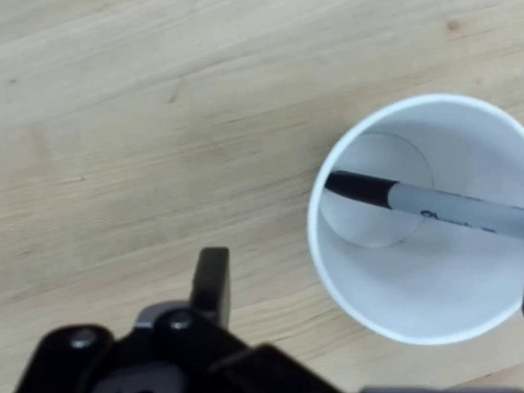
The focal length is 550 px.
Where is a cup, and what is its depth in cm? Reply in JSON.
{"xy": [425, 276], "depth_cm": 24.9}
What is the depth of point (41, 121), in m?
0.282
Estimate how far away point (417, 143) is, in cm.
27.6
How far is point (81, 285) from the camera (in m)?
0.296
